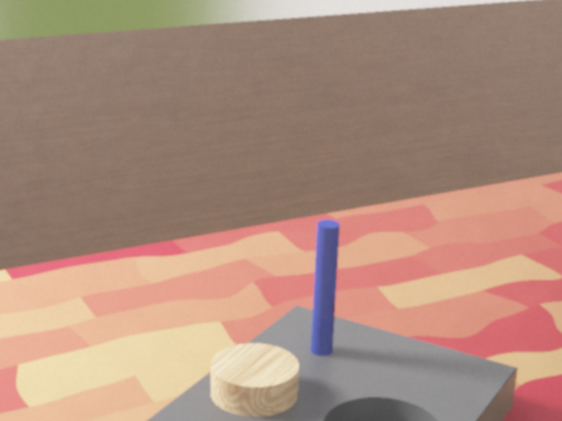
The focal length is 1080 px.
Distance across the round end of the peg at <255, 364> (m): 0.035
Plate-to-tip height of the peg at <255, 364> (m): 0.013
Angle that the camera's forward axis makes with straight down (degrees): 69
